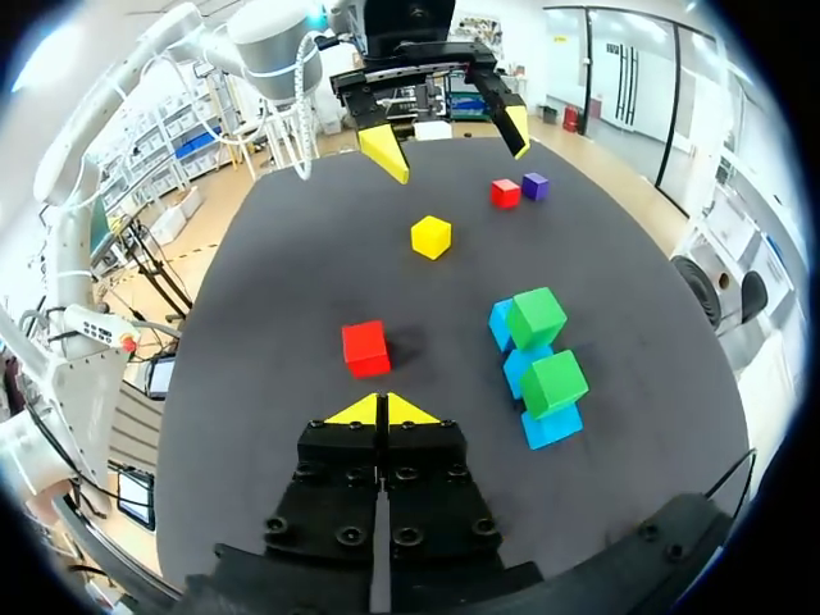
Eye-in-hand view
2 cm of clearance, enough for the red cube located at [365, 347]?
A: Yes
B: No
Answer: B
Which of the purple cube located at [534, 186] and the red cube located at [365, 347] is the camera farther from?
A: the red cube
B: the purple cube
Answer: B
